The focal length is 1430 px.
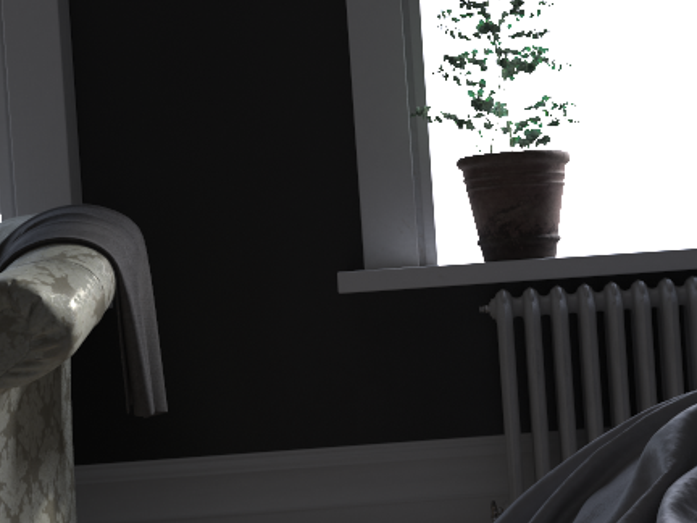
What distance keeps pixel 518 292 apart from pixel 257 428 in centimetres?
99

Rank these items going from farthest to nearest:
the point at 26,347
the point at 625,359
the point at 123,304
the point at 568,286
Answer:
1. the point at 568,286
2. the point at 625,359
3. the point at 123,304
4. the point at 26,347

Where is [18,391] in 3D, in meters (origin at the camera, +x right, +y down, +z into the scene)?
(-0.75, 0.30, 3.41)

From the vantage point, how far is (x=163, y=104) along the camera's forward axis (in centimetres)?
492

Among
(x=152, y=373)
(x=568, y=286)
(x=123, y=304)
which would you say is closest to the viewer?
(x=123, y=304)

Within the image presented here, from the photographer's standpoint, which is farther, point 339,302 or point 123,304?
point 339,302

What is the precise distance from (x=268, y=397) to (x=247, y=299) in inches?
13.3

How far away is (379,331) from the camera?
15.9ft

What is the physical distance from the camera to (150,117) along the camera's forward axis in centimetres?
493

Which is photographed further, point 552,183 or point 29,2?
point 29,2

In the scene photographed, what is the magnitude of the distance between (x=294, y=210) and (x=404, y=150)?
0.44 metres

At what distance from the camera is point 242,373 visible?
4.89 m

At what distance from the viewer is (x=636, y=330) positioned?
14.8 feet

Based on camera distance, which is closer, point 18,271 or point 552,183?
point 18,271

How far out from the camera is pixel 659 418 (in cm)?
210

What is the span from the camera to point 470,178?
15.0 ft

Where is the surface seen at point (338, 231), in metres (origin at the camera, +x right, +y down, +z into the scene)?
(-0.03, -0.10, 4.87)

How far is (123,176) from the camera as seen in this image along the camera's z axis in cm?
493

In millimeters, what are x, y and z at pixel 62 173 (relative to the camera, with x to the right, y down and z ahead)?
(-920, -285, 4811)

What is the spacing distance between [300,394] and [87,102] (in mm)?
1209

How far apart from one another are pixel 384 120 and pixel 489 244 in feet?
1.79

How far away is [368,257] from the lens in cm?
472

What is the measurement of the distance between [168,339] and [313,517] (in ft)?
2.52
